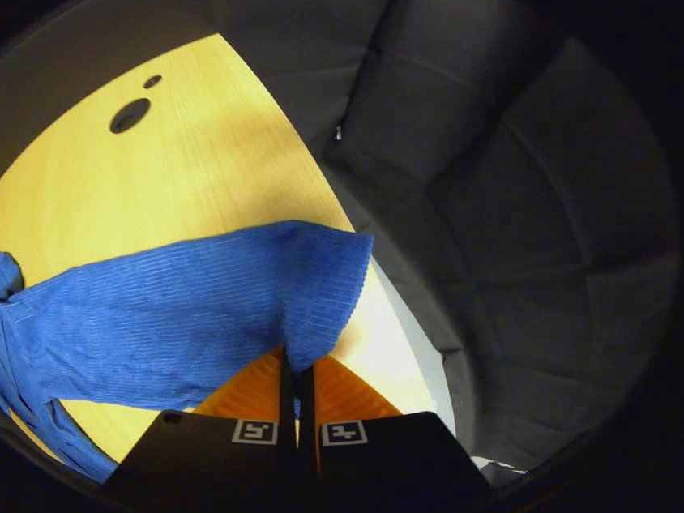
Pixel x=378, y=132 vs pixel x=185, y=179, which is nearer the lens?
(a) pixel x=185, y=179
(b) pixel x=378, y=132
(a) pixel x=185, y=179
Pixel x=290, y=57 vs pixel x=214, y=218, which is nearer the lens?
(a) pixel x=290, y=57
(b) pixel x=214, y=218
(b) pixel x=214, y=218
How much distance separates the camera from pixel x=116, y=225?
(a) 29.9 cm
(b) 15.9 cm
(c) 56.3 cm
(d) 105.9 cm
(b) 15.9 cm
